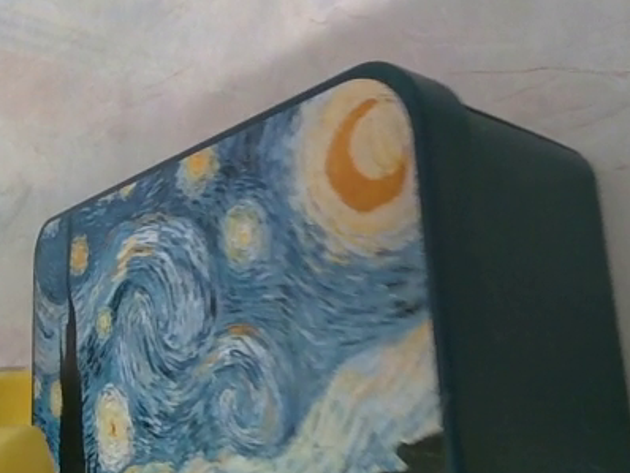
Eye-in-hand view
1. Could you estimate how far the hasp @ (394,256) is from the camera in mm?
Hasp not found.
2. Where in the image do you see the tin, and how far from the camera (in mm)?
(326,361), 114 mm
